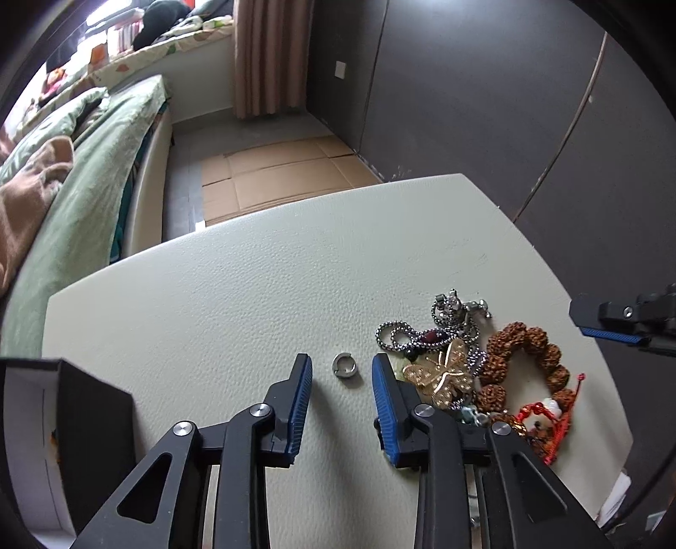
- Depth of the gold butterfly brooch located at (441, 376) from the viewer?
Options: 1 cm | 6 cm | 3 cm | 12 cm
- 12 cm
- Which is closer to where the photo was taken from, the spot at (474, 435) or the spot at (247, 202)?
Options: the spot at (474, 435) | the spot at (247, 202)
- the spot at (474, 435)
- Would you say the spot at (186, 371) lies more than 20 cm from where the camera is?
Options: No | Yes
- No
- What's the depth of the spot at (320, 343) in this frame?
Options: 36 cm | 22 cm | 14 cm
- 14 cm
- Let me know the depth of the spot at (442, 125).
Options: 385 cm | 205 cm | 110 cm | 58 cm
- 58 cm
